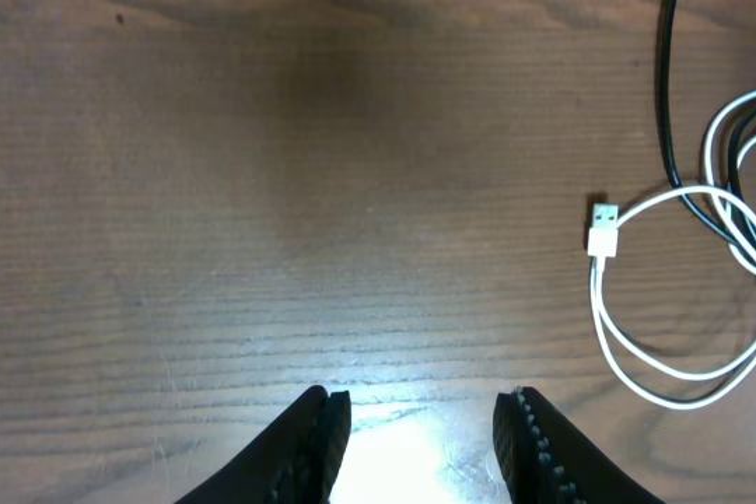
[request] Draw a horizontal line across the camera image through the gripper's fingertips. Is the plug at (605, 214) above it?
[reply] Yes.
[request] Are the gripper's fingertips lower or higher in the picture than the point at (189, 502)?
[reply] The gripper's fingertips are higher in the picture.
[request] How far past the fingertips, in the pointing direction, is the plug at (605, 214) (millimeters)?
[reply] Approx. 148 millimeters.
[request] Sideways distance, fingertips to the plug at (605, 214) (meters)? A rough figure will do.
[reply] About 0.09 meters to the right, I think.
